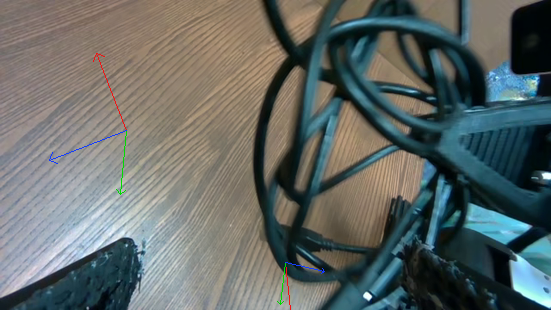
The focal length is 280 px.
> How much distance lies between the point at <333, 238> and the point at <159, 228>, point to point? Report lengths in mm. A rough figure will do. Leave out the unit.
247
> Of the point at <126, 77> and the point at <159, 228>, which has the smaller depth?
point at <159, 228>
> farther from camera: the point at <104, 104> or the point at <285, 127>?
point at <285, 127>
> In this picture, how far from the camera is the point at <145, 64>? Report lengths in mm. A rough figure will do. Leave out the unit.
419
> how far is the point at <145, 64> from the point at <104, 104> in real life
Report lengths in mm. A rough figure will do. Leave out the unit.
94
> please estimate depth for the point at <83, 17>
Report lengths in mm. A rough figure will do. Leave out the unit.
409
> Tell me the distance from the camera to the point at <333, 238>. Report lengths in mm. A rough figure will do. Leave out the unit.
424
